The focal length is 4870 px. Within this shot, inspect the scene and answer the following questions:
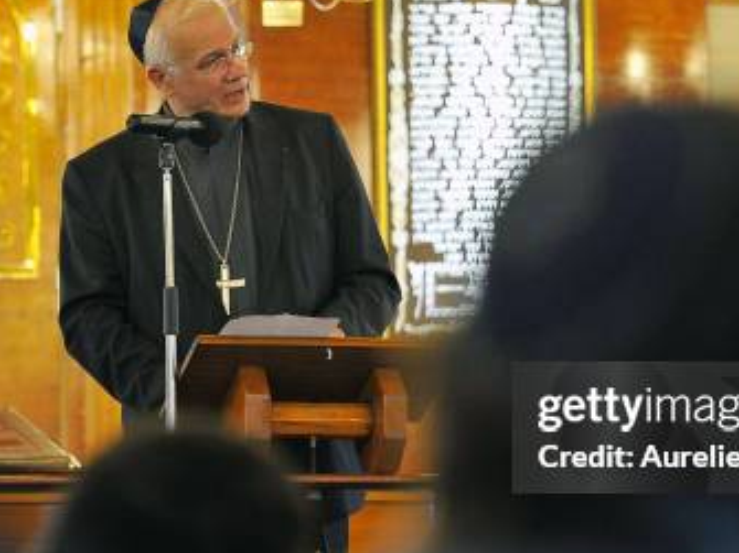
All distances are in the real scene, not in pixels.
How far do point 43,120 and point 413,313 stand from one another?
2196 millimetres

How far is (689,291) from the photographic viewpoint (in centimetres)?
226

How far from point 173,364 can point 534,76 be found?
13.0m

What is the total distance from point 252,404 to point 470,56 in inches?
517

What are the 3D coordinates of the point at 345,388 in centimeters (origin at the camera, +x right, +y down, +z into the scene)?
(-4, 19, 824)

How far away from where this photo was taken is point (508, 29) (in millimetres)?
20927

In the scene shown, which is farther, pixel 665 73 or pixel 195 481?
pixel 665 73

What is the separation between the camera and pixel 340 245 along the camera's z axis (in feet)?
29.3

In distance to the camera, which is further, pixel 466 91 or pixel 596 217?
pixel 466 91

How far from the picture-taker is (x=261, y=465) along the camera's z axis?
268cm

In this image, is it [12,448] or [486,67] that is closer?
[12,448]

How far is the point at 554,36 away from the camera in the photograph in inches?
833

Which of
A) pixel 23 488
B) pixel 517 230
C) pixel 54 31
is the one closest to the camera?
pixel 517 230

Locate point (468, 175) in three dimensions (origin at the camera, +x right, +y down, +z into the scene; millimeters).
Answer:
(426, -435, 20883)

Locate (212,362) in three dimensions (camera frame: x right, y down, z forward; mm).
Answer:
(-252, 138, 7829)

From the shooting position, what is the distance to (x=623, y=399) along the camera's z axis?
2441mm

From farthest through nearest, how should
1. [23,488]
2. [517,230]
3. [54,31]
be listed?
[54,31]
[23,488]
[517,230]

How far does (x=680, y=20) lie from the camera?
2222 cm

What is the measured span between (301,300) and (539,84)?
12238 millimetres

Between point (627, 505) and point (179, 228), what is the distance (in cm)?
654

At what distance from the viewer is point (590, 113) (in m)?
2.33

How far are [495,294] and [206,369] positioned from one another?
5631 mm

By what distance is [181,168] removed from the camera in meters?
9.11
